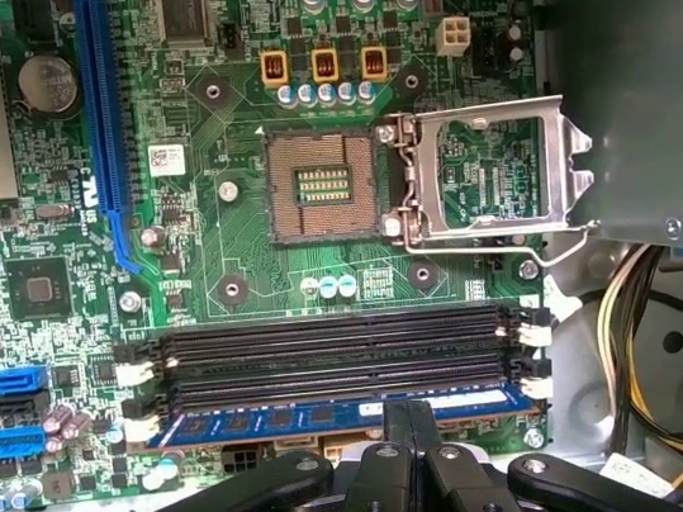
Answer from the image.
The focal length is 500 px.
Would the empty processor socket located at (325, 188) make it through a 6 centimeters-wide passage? yes
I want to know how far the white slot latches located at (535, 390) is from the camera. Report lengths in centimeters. The depth is 19.1 centimeters.
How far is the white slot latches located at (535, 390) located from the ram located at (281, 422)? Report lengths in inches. 3.8 inches
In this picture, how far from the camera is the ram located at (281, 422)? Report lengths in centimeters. Roughly 17.8 centimeters from the viewpoint.
